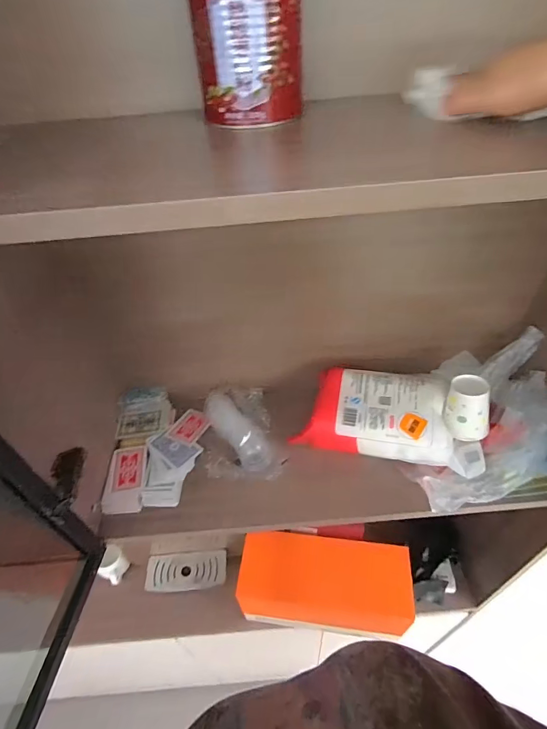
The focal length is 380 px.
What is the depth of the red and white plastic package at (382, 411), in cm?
62.8
